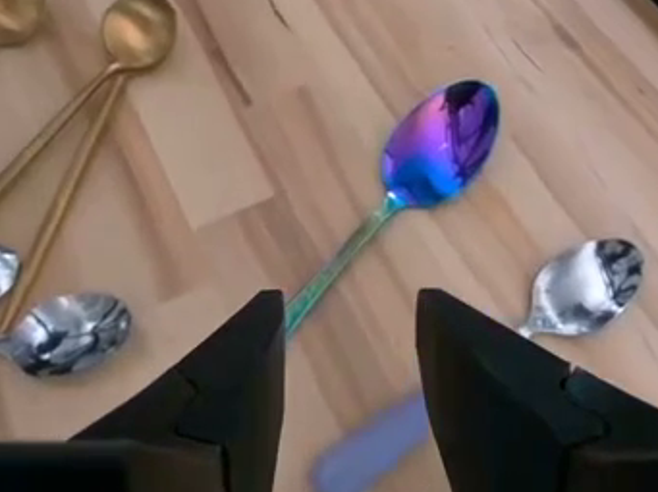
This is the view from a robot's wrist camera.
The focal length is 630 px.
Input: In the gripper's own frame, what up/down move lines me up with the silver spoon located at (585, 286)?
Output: down 6.5 cm
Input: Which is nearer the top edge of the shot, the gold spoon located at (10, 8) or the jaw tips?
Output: the gold spoon located at (10, 8)
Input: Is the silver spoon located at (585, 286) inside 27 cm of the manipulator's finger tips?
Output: yep
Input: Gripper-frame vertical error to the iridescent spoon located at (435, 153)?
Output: down 2.0 cm
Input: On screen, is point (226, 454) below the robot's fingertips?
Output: yep
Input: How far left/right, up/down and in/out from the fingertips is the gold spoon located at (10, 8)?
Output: left 15.5 cm, then up 3.8 cm, then forward 22.8 cm
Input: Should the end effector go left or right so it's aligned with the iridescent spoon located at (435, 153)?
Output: right
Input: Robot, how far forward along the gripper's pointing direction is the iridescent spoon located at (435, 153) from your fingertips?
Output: 17.1 cm
